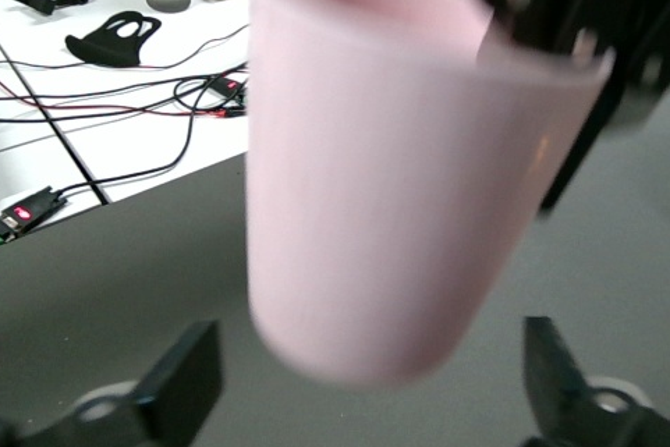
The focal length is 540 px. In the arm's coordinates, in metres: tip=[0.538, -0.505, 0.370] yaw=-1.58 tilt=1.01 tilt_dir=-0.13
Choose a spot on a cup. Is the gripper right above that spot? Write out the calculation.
Cup: pixel (404, 171)
Going straight down, the gripper lands at: (372, 365)
Gap right in the picture: about -0.001 m
Gap up in the picture: about 0.014 m
Picture right, in the arm's axes = (cos(yaw), sin(yaw)) = (cos(-1.58), sin(-1.58)) = (-0.009, -1.000)
Picture up, in the arm's axes = (-sin(yaw), cos(yaw)) = (1.000, -0.009)
Move = gap right * picture right + gap up * picture up = -0.001 * (-0.009, -1.000) + 0.014 * (1.000, -0.009) = (0.014, 0.001) m
New position = tip + move = (0.538, -0.505) + (0.014, 0.001) = (0.552, -0.504) m
Length of the move = sqrt(0.014^2 + 0.001^2) = 0.014 m
Lined up (within 0.02 m)? 0.014 < 0.02, so yes
